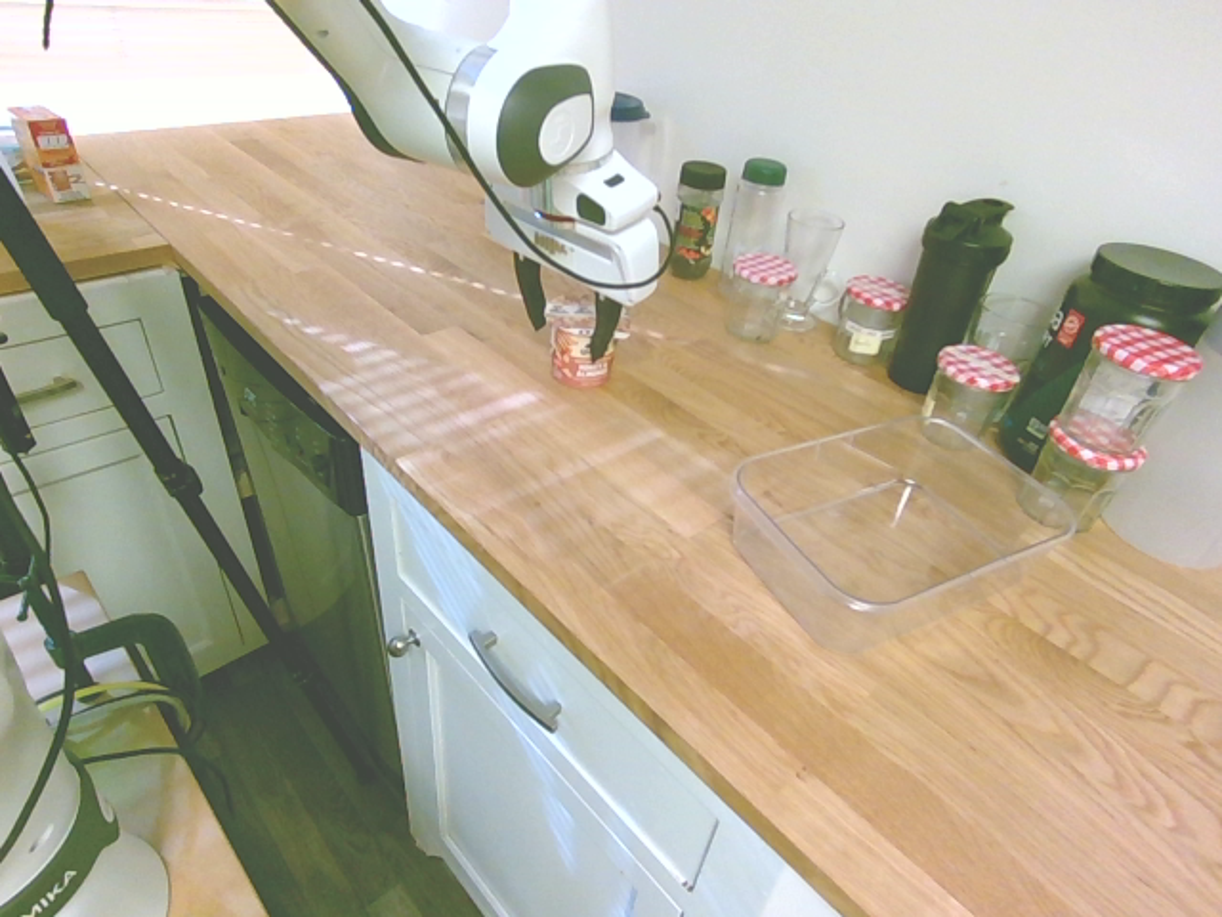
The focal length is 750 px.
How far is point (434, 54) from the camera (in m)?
0.542
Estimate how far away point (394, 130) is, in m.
0.572
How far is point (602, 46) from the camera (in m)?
0.581
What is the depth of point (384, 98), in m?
0.555
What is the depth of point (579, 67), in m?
0.558
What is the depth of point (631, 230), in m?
0.658
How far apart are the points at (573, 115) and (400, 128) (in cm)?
13.2
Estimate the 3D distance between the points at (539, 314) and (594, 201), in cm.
20.5
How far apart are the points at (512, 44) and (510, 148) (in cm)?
7.3
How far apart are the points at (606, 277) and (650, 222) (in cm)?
6.5
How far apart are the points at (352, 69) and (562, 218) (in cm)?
21.3
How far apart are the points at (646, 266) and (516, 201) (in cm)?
14.9
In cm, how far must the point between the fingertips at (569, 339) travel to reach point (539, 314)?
4.3
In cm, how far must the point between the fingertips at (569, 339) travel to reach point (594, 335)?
5.7
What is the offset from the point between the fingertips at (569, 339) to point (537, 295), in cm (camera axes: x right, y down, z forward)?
-3.4, -4.4, -1.7
